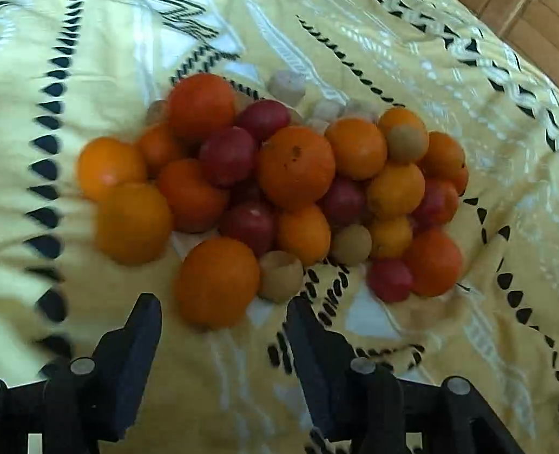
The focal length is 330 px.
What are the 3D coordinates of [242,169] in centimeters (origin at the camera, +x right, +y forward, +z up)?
(-1.7, 14.8, 2.6)

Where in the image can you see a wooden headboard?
(553, 11)

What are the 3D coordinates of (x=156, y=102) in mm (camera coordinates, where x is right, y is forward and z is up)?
(-77, 190, 80)

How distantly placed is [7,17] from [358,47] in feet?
1.356

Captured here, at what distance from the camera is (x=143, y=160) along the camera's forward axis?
15.6 centimetres

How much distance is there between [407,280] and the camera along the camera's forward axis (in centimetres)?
18.0

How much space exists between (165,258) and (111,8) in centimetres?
26.4

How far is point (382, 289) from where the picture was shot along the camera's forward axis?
0.179 metres

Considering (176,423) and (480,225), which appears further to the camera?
(480,225)

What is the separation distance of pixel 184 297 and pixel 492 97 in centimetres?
52.7

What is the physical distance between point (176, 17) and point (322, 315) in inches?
13.15

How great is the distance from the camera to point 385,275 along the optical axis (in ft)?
0.588

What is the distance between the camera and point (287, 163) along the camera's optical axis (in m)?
0.143

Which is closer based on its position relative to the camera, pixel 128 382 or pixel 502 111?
pixel 128 382

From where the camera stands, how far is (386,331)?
0.547 feet

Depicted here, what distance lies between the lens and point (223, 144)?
145mm

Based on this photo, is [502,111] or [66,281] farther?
[502,111]

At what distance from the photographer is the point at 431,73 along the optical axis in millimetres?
423
